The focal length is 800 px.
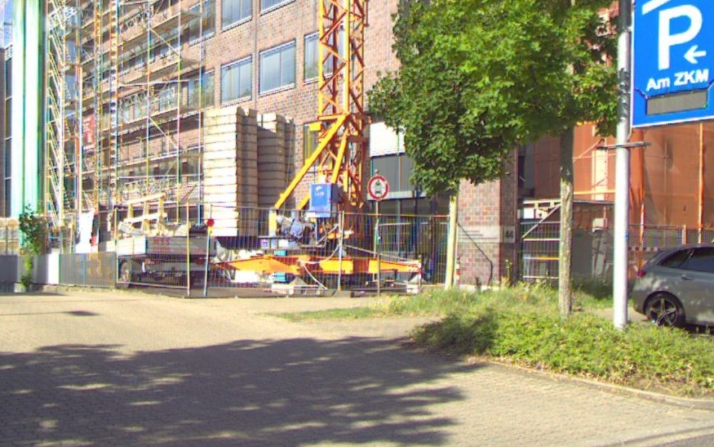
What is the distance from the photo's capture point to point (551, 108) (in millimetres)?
10382

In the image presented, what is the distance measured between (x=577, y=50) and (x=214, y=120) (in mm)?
15298

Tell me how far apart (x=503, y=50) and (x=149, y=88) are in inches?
1177

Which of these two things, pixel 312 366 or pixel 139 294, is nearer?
pixel 312 366

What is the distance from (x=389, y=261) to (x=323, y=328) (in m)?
11.5

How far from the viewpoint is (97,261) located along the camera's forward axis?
20.1 meters

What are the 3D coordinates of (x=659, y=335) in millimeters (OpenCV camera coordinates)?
(3280, 1200, 9589)

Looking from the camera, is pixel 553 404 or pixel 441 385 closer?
pixel 553 404

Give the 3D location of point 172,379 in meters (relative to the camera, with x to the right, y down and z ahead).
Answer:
(-1.87, 1.53, 7.96)

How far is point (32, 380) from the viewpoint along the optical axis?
24.2ft

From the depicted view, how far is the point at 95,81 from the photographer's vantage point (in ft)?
136

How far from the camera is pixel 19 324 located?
10.6 meters

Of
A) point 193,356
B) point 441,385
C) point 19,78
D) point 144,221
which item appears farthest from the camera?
point 19,78

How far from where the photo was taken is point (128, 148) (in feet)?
135

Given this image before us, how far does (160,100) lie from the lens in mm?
39102

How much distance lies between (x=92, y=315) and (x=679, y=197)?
2002 centimetres

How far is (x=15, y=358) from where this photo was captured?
8.38 m

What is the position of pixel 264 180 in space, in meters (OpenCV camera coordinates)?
(-2.88, -1.30, 24.74)

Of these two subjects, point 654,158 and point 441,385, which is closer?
point 441,385

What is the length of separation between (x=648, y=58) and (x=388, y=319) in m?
5.48

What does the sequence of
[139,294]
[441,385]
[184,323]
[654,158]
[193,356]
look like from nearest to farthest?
[441,385] < [193,356] < [184,323] < [139,294] < [654,158]

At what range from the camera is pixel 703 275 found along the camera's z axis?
48.2 feet

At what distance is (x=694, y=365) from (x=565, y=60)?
12.5 ft
